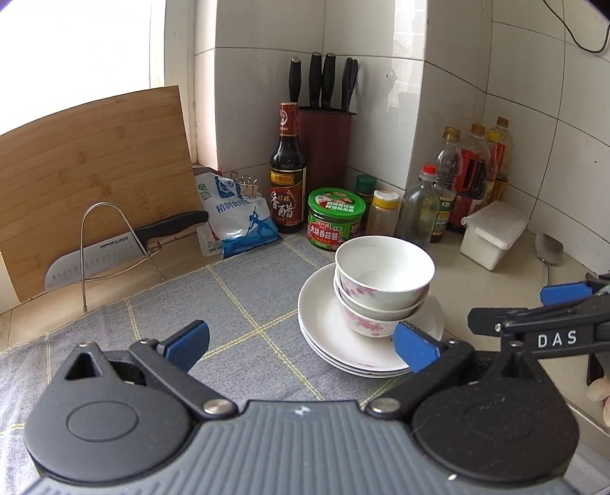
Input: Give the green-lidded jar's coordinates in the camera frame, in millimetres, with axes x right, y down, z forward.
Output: (56, -59, 467)
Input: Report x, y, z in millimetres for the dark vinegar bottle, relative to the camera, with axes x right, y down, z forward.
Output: (-23, -126, 486)
